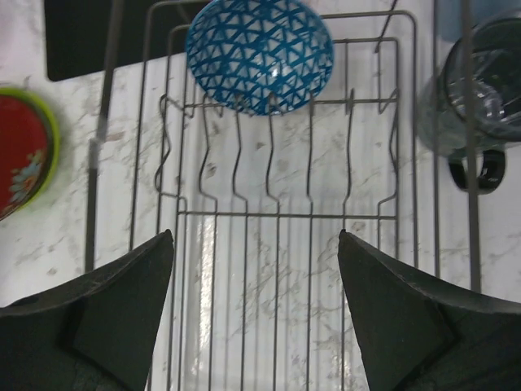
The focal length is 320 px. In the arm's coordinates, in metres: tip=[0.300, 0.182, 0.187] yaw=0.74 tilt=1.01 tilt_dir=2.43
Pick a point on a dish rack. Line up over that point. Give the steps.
Dish rack: at (259, 193)
Spot straight below the gripper: (288, 239)
Error right in the picture ≈ -0.029 m
Error up in the picture ≈ 0.047 m
Picture right, in the arm's axes = (cos(yaw), sin(yaw)) = (cos(0.74), sin(0.74)) = (0.738, 0.674)
Picture up, in the arm's axes = (-sin(yaw), cos(yaw)) = (-0.674, 0.738)
Move = error right * picture right + error up * picture up = -0.029 * (0.738, 0.674) + 0.047 * (-0.674, 0.738) = (-0.053, 0.015) m
Goal = tip + move = (0.300, 0.182) + (-0.053, 0.015) = (0.247, 0.197) m
Length of the move = sqrt((-0.053)^2 + 0.015^2) = 0.055 m
Lined up before the move (within 0.02 m)? 0.055 >= 0.02, so no
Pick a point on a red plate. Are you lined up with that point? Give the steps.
Red plate: at (24, 146)
Spot straight below the gripper: (288, 239)
Error right in the picture ≈ -0.291 m
Error up in the picture ≈ 0.106 m
Picture right, in the arm's axes = (cos(yaw), sin(yaw)) = (cos(0.74), sin(0.74)) = (0.738, 0.674)
Picture up, in the arm's axes = (-sin(yaw), cos(yaw)) = (-0.674, 0.738)
Move = error right * picture right + error up * picture up = -0.291 * (0.738, 0.674) + 0.106 * (-0.674, 0.738) = (-0.286, -0.118) m
Goal = tip + move = (0.300, 0.182) + (-0.286, -0.118) = (0.014, 0.064) m
Length of the move = sqrt((-0.286)^2 + (-0.118)^2) = 0.309 m
Lined up (within 0.02 m)? 0.309 >= 0.02, so no
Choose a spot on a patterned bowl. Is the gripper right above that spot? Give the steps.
Patterned bowl: at (254, 50)
Spot straight below the gripper: (288, 239)
Error right in the picture ≈ -0.023 m
Error up in the picture ≈ 0.172 m
Picture right, in the arm's axes = (cos(yaw), sin(yaw)) = (cos(0.74), sin(0.74)) = (0.738, 0.674)
Picture up, in the arm's axes = (-sin(yaw), cos(yaw)) = (-0.674, 0.738)
Move = error right * picture right + error up * picture up = -0.023 * (0.738, 0.674) + 0.172 * (-0.674, 0.738) = (-0.133, 0.111) m
Goal = tip + move = (0.300, 0.182) + (-0.133, 0.111) = (0.167, 0.293) m
Length of the move = sqrt((-0.133)^2 + 0.111^2) = 0.173 m
Lined up (within 0.02 m)? 0.173 >= 0.02, so no
